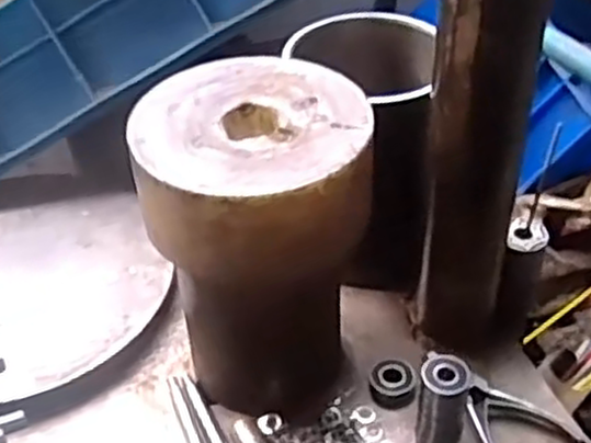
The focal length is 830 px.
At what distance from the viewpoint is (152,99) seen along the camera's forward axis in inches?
20.72

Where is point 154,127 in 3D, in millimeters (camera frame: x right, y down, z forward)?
(-85, -56, 500)

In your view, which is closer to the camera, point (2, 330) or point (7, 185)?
point (2, 330)

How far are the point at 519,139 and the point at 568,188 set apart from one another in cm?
35.7

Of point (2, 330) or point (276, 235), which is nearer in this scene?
point (276, 235)

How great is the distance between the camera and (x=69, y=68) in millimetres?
732

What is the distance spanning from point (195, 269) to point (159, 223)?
35 millimetres

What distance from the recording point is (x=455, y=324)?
64.0 centimetres

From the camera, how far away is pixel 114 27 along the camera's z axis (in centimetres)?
73.2

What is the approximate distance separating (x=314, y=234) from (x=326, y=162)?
1.67 inches

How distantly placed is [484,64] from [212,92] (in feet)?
0.555

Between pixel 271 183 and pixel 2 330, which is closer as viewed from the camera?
pixel 271 183

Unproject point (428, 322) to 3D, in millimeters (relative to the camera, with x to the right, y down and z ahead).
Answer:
(104, 79, 649)

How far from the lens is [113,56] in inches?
29.01

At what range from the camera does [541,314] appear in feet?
2.660

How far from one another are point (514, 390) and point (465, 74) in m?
0.257

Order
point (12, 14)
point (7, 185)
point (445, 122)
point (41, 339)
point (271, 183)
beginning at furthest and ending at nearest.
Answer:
point (7, 185) > point (12, 14) > point (41, 339) > point (445, 122) > point (271, 183)

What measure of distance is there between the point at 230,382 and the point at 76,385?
116 millimetres

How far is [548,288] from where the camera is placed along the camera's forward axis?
0.803m

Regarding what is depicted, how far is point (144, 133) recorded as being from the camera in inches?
19.52

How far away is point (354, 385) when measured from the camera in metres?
0.625

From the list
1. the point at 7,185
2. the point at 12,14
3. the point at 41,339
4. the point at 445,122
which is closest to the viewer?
the point at 445,122

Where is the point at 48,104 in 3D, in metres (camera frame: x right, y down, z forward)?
(-0.220, -0.104, 0.744)
